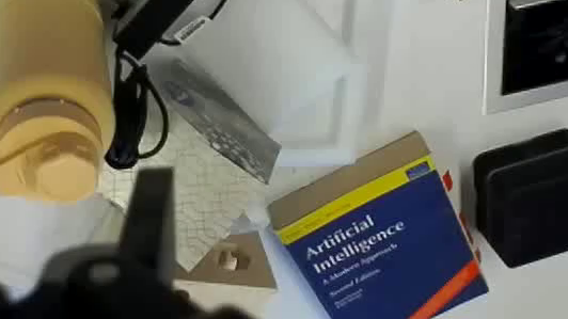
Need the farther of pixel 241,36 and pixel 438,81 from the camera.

Pixel 438,81

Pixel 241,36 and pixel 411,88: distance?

About 21.1 cm

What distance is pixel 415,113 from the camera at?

About 85.4 cm

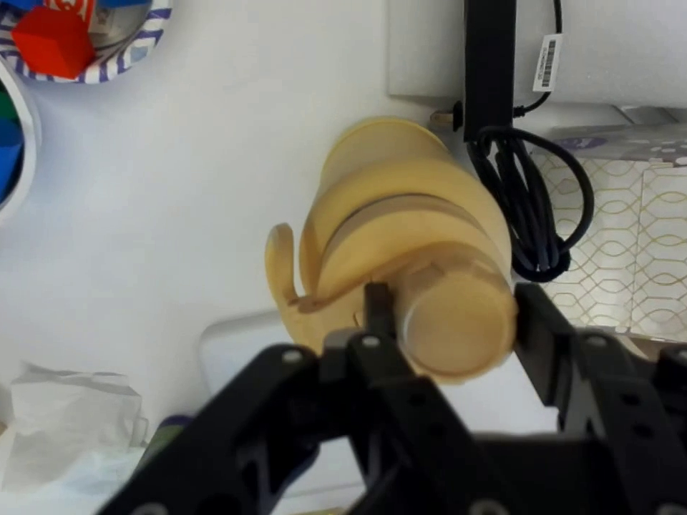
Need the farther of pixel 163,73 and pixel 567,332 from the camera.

Pixel 163,73

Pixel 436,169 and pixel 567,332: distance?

About 8.8 cm

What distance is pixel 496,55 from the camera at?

About 29.9 cm

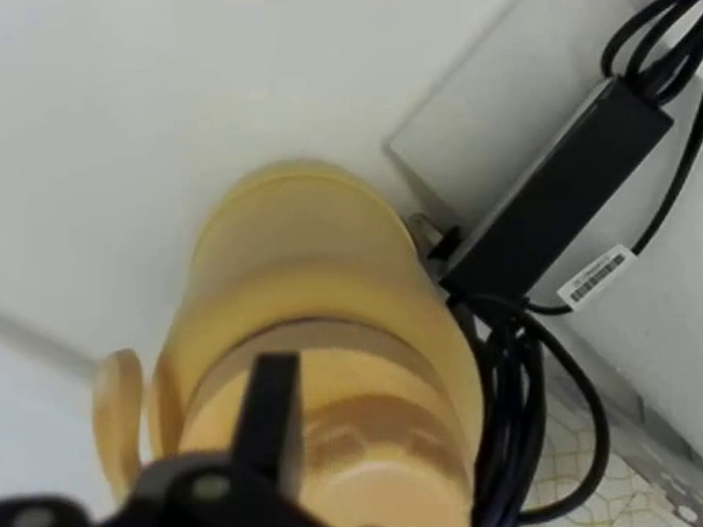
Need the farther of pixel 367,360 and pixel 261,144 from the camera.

Pixel 261,144

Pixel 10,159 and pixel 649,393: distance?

About 29.8 cm

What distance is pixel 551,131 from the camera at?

About 43.3 cm

